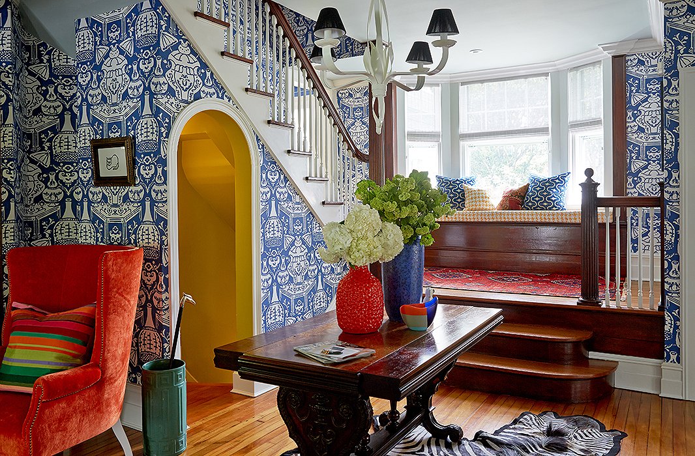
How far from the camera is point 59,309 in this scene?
2955mm

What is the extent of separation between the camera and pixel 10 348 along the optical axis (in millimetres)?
2662

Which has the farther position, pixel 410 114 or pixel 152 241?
pixel 410 114

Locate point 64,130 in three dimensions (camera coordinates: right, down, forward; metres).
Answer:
(-1.75, -0.60, 3.49)

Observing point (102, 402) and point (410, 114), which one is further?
point (410, 114)

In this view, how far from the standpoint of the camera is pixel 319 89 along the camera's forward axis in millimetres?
4594

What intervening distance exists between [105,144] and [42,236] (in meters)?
0.75

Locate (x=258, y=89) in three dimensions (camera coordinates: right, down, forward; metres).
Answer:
(-0.64, -0.99, 4.04)

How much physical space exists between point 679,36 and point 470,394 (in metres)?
2.74

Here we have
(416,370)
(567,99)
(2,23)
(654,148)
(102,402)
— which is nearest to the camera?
(416,370)

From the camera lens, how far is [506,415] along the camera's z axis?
3463mm

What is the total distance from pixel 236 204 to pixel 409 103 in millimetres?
4318

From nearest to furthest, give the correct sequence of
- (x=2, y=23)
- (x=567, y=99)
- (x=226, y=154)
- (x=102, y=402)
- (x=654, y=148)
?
(x=102, y=402) < (x=2, y=23) < (x=226, y=154) < (x=654, y=148) < (x=567, y=99)

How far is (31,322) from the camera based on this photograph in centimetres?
273

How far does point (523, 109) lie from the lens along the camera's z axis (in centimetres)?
733

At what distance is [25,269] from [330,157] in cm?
257

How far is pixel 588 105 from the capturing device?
6730 millimetres

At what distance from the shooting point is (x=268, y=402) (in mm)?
3746

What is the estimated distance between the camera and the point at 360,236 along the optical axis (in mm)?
2199

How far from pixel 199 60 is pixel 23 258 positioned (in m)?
1.55

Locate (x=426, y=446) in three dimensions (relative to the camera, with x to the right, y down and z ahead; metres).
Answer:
(0.42, 1.16, 3.00)

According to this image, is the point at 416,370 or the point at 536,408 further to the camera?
the point at 536,408

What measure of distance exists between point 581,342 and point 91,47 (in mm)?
3747
